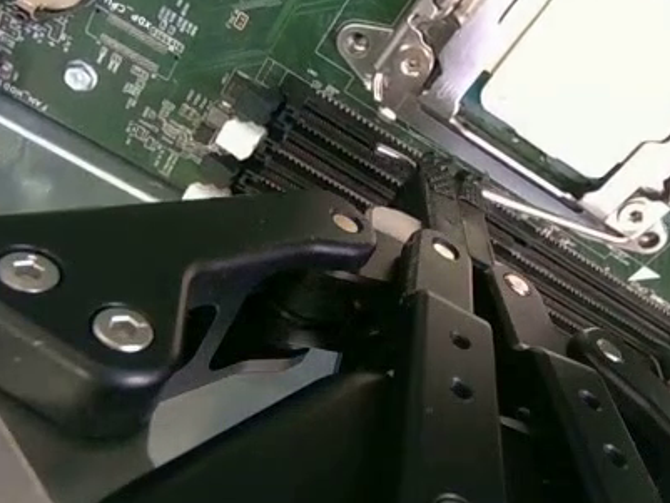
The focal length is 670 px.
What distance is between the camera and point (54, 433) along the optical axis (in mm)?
70

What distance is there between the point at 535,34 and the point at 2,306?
0.116 metres

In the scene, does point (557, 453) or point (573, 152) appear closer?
point (557, 453)

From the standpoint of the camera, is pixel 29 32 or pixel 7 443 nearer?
pixel 7 443

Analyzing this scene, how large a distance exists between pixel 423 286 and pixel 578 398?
29mm

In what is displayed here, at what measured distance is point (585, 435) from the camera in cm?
8.2

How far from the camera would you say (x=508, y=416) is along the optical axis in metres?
0.097

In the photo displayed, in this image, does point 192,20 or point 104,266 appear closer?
point 104,266

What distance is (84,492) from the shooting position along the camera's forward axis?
0.066m

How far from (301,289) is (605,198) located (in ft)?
0.302

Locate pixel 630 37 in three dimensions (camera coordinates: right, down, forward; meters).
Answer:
(0.063, -0.046, 0.135)

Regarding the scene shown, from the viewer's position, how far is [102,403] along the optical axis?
6.8 cm

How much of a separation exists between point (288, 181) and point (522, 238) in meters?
0.064

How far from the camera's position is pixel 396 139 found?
166 mm

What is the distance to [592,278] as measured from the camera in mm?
181

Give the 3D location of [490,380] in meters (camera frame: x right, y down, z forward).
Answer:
(0.021, 0.017, 0.087)

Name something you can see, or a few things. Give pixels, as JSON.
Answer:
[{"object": "thin wire lever", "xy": [555, 214]}]

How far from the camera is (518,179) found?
0.166m
